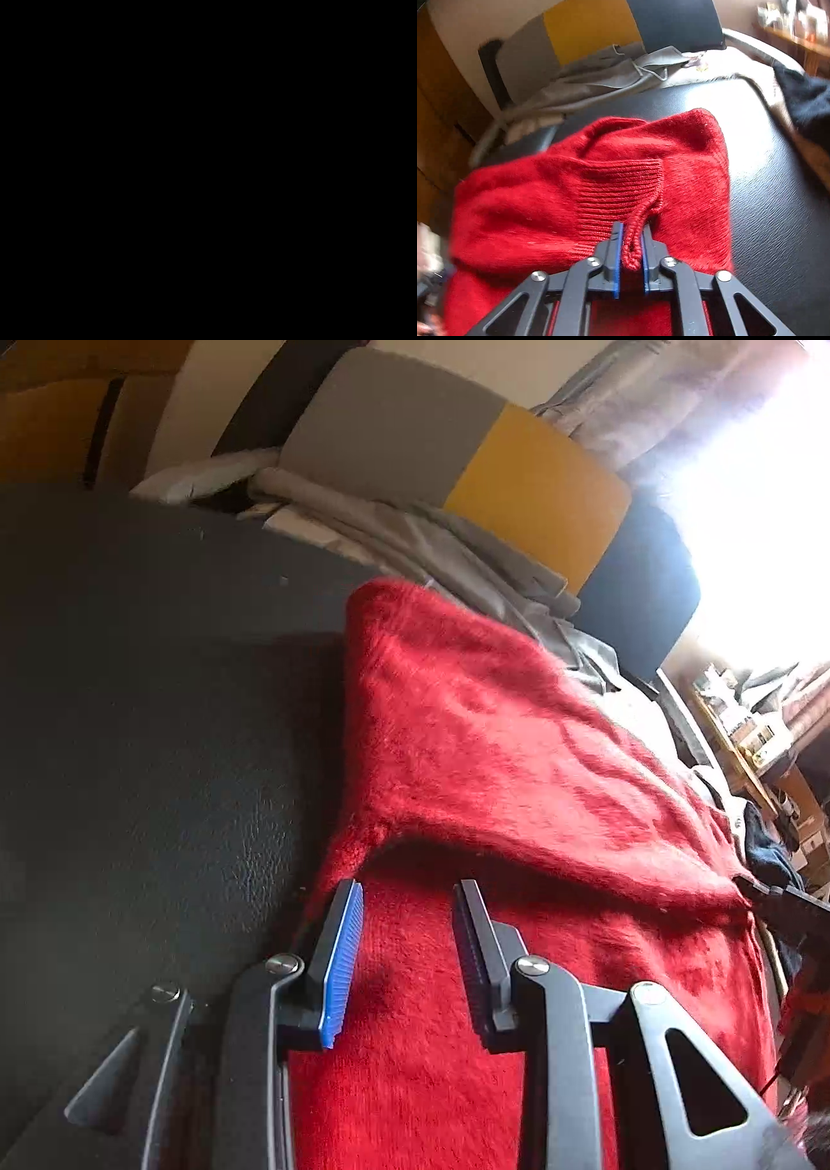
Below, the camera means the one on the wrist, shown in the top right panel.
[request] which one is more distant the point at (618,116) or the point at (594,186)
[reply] the point at (618,116)
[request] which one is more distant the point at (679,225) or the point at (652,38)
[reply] the point at (652,38)
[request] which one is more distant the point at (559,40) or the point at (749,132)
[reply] the point at (559,40)
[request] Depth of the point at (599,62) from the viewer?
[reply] 60.2 cm
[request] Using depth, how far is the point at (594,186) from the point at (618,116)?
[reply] 15.7 cm
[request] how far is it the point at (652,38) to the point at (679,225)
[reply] 76.0 cm
